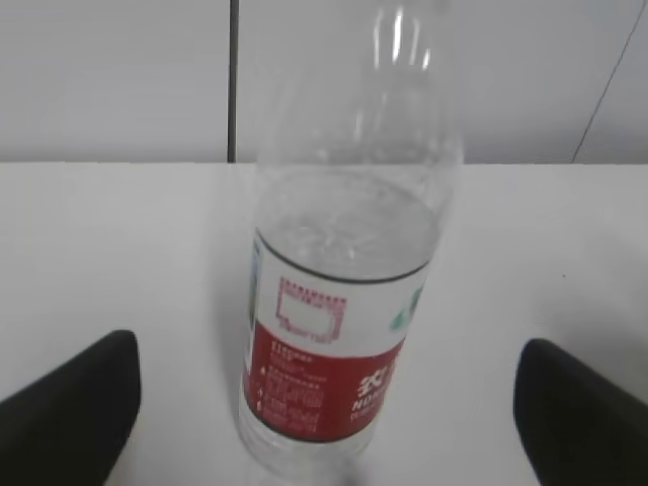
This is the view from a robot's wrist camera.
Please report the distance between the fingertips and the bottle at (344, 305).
3.1 centimeters
